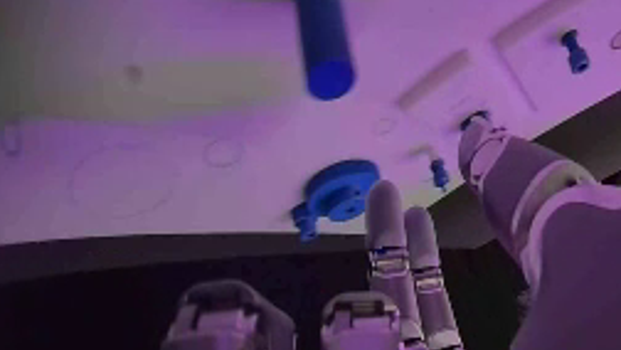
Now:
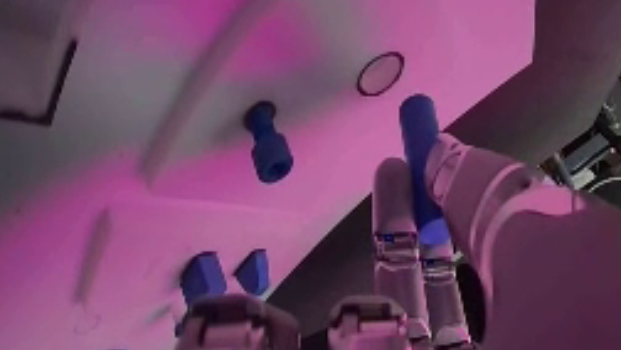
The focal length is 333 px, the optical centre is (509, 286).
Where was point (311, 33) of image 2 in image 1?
[611, 5]
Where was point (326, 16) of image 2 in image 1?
[620, 0]
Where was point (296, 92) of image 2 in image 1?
[587, 32]
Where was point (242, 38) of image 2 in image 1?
out of view
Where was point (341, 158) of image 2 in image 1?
[574, 84]
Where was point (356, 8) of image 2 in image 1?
out of view
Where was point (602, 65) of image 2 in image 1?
out of view
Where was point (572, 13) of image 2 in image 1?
out of view
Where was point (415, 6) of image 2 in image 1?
out of view
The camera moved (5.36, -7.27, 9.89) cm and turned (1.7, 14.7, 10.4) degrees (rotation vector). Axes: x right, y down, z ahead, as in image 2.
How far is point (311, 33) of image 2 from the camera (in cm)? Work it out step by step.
Match in image 1: (611, 5)
Lens distortion: too large to triangulate
Depth by eye ≈ 8.3 cm
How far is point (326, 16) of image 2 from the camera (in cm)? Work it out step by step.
Match in image 1: (620, 0)
Lens distortion: too large to triangulate
Depth by eye ≈ 8.2 cm
